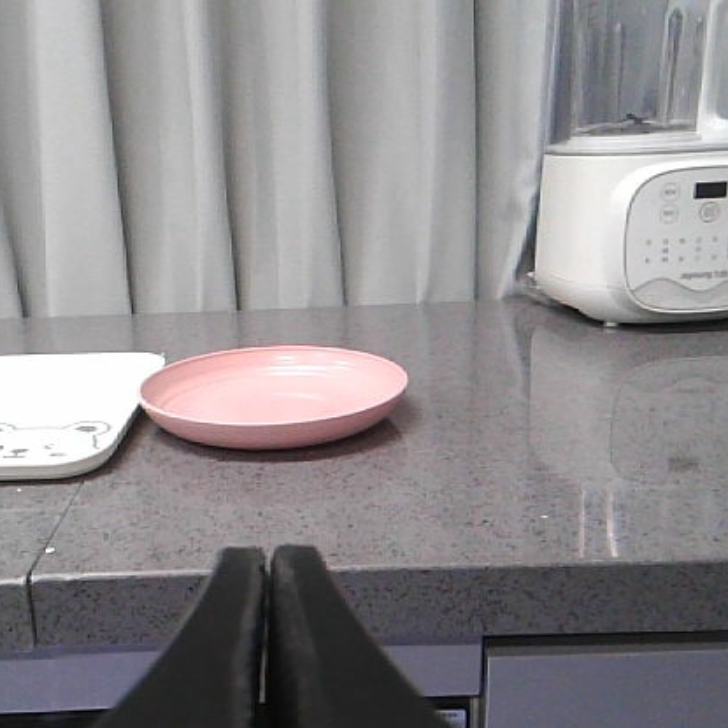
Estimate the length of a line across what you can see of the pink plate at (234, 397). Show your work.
Real size ≈ 19.0 cm
Edge pixels: (141, 397), (399, 397)
Size in the image = 399 - 141 = 258 px
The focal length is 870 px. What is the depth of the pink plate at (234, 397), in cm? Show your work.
Distance = focal length × real size / size in the image = 870 × 19.0 / 258 = 64.1 cm
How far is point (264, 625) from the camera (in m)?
0.10
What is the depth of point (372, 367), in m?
0.68
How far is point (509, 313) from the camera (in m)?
0.96
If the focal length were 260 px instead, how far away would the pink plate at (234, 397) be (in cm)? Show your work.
Distance = focal length × real size / size in the image = 260 × 19.0 / 258 = 19.1 cm
